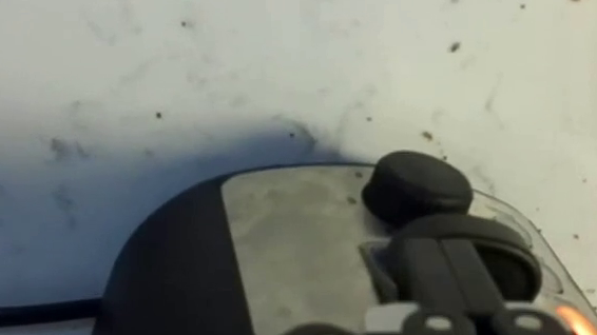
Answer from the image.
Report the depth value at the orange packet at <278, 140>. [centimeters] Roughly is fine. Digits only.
orange packet not found
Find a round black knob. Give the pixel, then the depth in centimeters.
<416, 188>, 20cm
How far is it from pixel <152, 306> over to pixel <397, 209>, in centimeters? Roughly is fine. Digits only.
7
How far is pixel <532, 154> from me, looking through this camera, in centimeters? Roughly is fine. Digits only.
26
